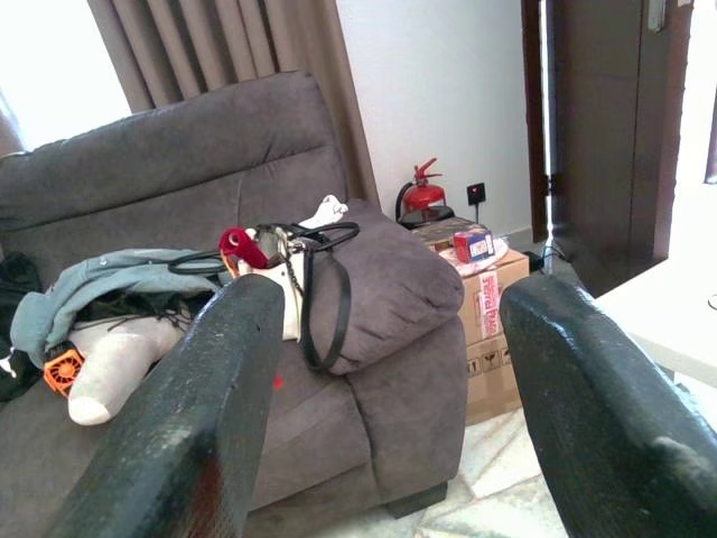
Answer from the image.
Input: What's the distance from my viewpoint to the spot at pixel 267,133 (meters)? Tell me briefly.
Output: The distance from the camera to the spot at pixel 267,133 is 1.191m.
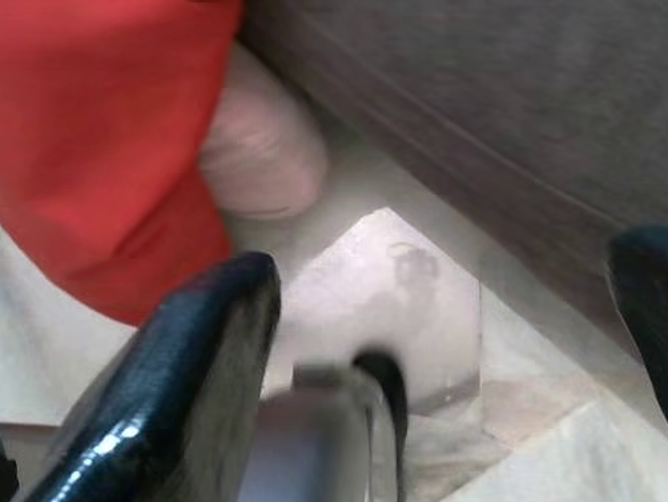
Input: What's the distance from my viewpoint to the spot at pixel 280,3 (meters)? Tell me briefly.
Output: The distance from the camera to the spot at pixel 280,3 is 0.257m.
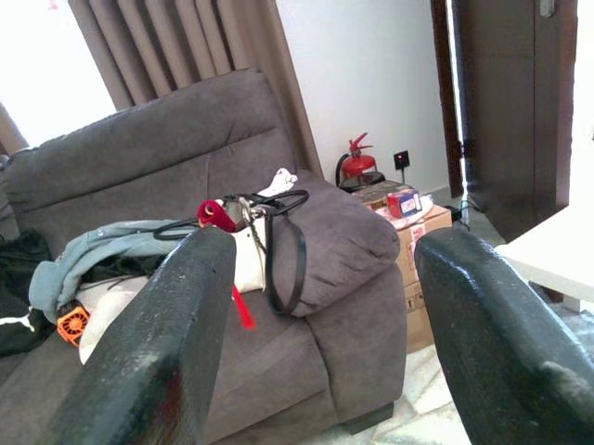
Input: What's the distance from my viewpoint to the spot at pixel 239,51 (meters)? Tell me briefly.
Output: The distance from the camera to the spot at pixel 239,51 is 1.407m.
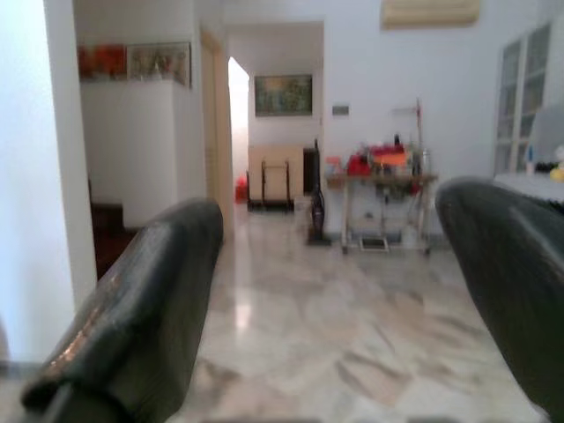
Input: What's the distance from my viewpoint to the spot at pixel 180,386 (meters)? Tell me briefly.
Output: The distance from the camera to the spot at pixel 180,386 is 0.076m.
